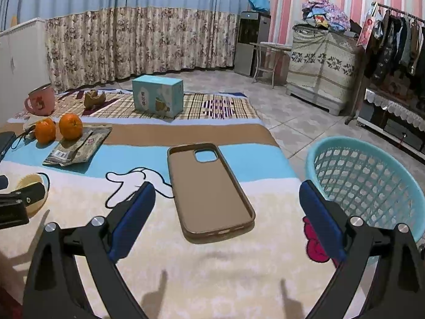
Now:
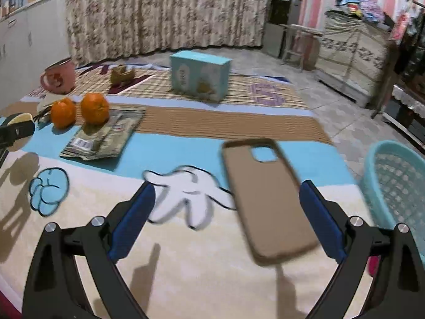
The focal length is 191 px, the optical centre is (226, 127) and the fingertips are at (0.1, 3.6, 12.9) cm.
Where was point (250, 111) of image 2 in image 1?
[200, 123]
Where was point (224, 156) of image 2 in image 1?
[169, 159]
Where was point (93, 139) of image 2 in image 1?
[69, 150]
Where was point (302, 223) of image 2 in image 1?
[235, 210]
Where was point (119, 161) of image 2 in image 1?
[88, 166]
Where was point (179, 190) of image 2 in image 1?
[133, 185]
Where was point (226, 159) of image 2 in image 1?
[170, 161]
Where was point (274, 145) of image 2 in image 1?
[215, 148]
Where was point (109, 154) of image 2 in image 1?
[81, 160]
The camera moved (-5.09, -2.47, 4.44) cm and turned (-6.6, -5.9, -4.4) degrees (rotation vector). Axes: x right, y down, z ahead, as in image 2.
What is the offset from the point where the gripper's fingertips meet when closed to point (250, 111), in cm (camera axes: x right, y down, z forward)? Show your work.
Same point in image 1: (200, 123)
Lens distortion: small
Without the rotation = (200, 123) rotated by (6.6, 5.9, 4.4) degrees = (221, 100)
Parallax in x = 221 - 250 = -29 px
Pixels from centre = 221 - 226 = -5 px
Depth = (focal length * move right - pixels from centre * move ahead) / parallax = (191 * (-5.09) - (-5) * 4.44) / (-29) = (-972.19 - (-22.2)) / (-29) = -949.99 / (-29) = 32.8 cm
Right of the camera ≈ 4.3 cm
Down from the camera ≈ -2.8 cm
From the fingertips = (right, down, depth) - fingertips = (4.3, -2.8, 32.8) - (0.1, 3.6, 12.9) = (4.2, -6.4, 19.9) cm
Between the fingers? no
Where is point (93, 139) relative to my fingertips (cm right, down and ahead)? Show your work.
Same point in image 1: (69, 150)
Lens distortion: too large to triangulate
Depth by eye ≈ 21.4 cm
Right of the camera ≈ -18.1 cm
Down from the camera ≈ 1.6 cm
From the fingertips = (right, down, depth) - fingertips = (-18.1, 1.6, 21.4) - (0.1, 3.6, 12.9) = (-18.2, -2.0, 8.5) cm
Between the fingers? no
